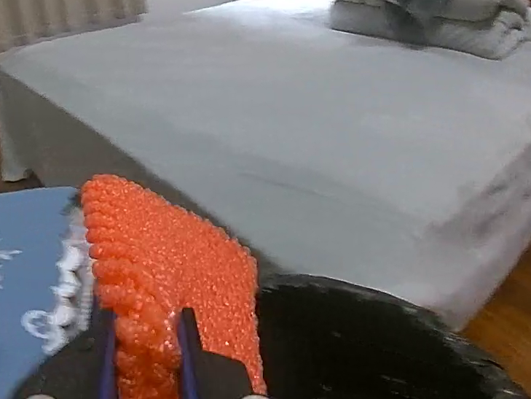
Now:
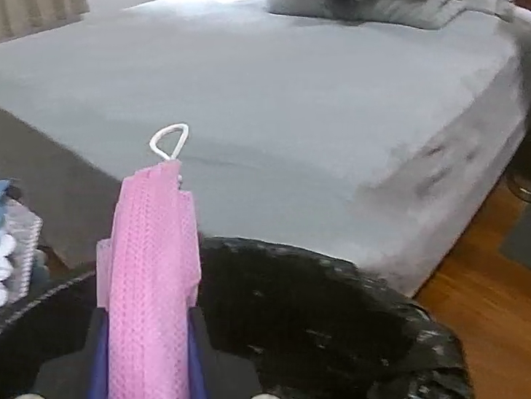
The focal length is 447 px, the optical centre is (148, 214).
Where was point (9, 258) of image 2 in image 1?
[74, 273]
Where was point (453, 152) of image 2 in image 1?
[512, 190]
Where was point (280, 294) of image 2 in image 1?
[360, 337]
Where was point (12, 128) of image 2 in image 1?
[70, 127]
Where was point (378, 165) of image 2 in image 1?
[447, 202]
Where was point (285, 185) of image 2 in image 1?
[358, 217]
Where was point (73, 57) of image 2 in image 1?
[135, 59]
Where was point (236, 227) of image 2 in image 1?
[307, 257]
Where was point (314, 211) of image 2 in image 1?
[385, 247]
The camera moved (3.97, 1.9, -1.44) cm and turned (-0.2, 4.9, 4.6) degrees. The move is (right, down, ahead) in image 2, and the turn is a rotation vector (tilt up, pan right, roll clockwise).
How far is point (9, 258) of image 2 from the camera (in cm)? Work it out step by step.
Match in image 1: (74, 273)
Lens distortion: too large to triangulate
Depth ~ 46.7 cm
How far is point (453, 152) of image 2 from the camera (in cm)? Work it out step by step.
Match in image 1: (512, 190)
Lens distortion: too large to triangulate
Depth ~ 68.3 cm
